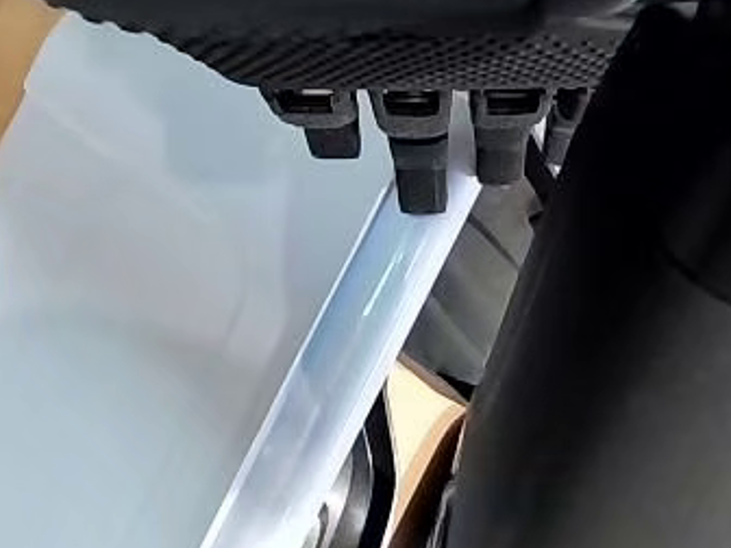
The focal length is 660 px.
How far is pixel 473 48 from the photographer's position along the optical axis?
0.077 meters

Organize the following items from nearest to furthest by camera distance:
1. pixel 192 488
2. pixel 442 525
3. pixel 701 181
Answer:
pixel 701 181
pixel 442 525
pixel 192 488

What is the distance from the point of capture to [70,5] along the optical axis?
6.7 cm

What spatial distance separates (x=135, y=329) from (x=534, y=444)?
0.269 metres

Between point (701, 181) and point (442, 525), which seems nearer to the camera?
point (701, 181)

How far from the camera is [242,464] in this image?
0.253m

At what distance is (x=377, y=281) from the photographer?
0.775 feet

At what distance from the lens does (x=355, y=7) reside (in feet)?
0.196

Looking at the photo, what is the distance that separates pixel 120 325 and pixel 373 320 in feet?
0.462

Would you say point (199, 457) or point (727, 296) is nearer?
point (727, 296)

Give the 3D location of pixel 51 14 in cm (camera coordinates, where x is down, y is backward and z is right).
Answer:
(-16.6, -43.9, -19.7)

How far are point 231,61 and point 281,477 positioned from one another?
0.181 metres

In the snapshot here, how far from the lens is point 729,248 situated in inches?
1.99

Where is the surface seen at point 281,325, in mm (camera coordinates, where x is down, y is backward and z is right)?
(19, -260, -31)

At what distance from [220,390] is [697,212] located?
239 mm

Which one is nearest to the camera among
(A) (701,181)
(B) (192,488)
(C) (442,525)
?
(A) (701,181)

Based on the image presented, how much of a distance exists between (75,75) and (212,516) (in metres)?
0.282

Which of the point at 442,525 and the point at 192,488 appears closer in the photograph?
the point at 442,525

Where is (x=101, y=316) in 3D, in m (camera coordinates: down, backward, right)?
(0.019, -0.329, -0.120)

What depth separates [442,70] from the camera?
3.36 inches

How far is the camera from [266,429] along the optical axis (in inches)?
9.88

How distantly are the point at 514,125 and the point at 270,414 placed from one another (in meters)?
0.149

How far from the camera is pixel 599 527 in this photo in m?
0.069
